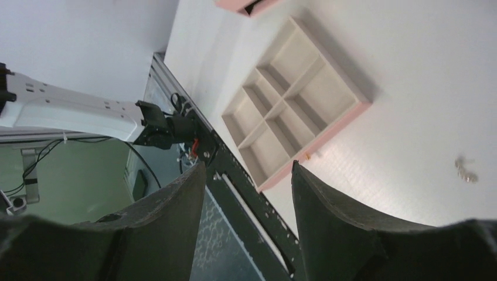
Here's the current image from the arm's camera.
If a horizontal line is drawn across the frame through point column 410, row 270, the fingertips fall above it.
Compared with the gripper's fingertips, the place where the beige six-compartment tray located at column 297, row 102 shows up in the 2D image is higher.
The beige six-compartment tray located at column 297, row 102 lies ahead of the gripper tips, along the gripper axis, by 203 millimeters.
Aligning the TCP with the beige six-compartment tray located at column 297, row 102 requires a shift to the right.
